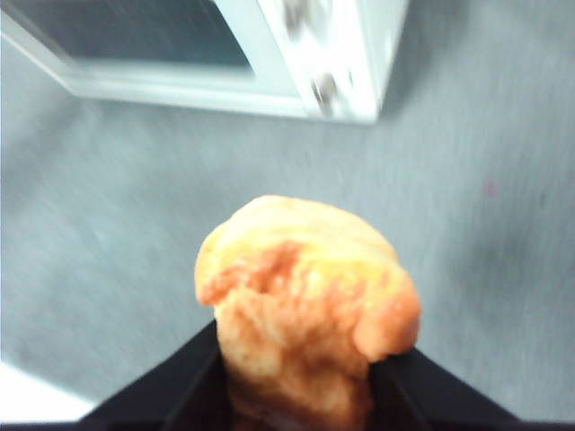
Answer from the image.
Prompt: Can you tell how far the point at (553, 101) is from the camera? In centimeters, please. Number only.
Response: 33.1

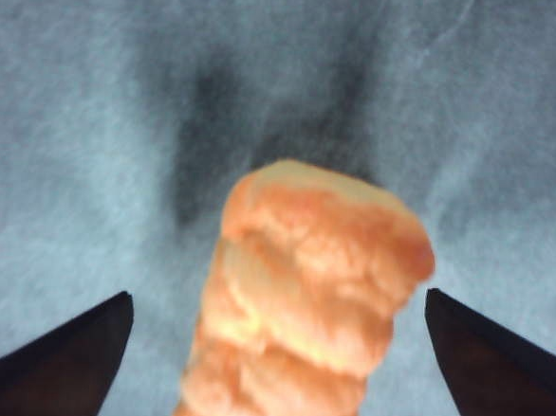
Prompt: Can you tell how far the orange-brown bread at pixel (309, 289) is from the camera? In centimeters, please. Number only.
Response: 10.5

